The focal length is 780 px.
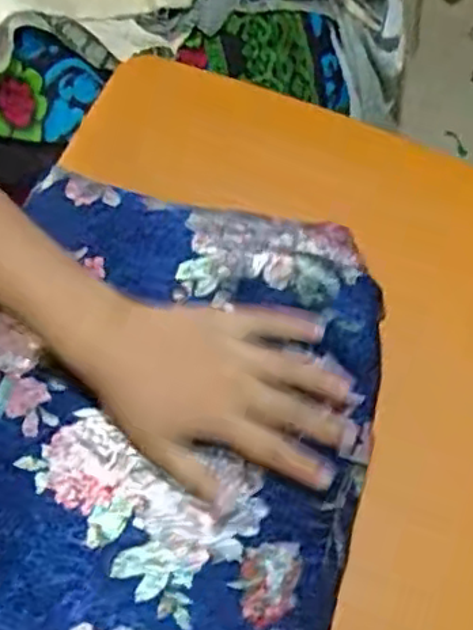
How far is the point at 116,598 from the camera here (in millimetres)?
418

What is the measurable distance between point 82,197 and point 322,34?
492mm

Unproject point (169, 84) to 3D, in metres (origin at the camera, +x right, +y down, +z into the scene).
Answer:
(-0.061, -0.210, 0.713)

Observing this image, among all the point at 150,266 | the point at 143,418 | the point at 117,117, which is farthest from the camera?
the point at 117,117

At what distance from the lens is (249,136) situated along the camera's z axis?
71.5 cm

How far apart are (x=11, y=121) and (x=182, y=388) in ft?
1.49

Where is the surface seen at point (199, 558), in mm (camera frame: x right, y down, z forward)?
(-21, 135, 430)

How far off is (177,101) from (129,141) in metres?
0.07

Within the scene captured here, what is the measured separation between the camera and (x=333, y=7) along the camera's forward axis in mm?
889

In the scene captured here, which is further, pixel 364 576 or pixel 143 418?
pixel 364 576

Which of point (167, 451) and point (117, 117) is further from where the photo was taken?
point (117, 117)

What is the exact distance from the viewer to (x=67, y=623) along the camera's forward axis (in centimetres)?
41.1

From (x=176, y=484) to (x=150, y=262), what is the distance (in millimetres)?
135

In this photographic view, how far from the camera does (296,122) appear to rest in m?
0.69

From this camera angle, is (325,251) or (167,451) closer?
(167,451)

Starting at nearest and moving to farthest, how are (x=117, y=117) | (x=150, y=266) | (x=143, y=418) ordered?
(x=143, y=418) → (x=150, y=266) → (x=117, y=117)

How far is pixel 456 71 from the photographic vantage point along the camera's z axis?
1615 millimetres

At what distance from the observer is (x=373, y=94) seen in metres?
1.04

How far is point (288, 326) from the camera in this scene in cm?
45.0

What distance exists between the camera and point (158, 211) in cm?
49.6

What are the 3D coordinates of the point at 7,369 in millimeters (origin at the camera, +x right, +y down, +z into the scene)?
(-137, 33, 466)

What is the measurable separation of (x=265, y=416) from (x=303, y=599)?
0.11m

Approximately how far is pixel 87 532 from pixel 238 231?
0.658ft
